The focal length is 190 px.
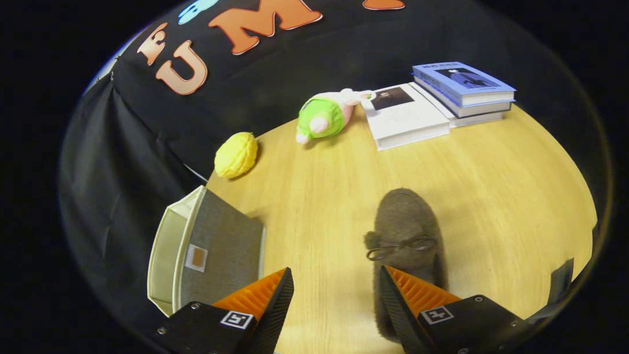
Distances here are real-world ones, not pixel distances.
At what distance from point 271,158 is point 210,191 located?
310mm

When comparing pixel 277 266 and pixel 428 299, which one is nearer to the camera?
pixel 428 299

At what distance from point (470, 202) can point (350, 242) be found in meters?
0.199

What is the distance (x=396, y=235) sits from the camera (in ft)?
0.566

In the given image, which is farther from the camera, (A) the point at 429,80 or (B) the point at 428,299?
(A) the point at 429,80

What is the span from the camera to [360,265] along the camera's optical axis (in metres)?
0.236

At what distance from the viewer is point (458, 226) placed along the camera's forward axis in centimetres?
19.6

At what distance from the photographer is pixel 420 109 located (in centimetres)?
35.0

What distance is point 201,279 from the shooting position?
18.6 cm

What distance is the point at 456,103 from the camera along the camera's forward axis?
273 millimetres

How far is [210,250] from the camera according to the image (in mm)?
229

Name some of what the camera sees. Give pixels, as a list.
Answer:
- wooden table (508,208)

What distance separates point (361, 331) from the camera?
0.162 metres

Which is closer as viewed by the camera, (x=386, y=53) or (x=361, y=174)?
(x=361, y=174)

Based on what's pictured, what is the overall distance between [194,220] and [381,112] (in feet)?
1.452

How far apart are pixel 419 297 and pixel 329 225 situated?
23.8 centimetres

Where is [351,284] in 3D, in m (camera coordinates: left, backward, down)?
(-0.049, -0.221, 0.171)

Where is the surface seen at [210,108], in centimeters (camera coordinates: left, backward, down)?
(48.3, -73.3, -36.7)
